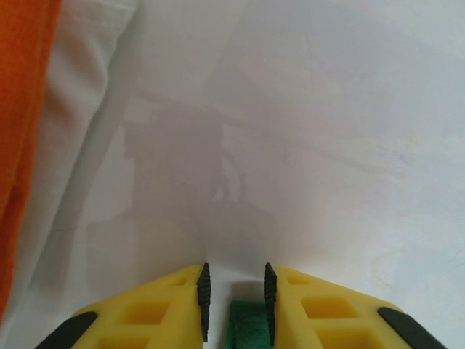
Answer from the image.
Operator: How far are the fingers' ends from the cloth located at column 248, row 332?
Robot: It's 1.9 centimetres.
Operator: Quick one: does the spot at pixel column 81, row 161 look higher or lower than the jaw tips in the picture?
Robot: The spot at pixel column 81, row 161 is higher in the picture.
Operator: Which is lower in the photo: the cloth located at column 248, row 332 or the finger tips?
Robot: In the photo, the cloth located at column 248, row 332 appears lower than the finger tips.
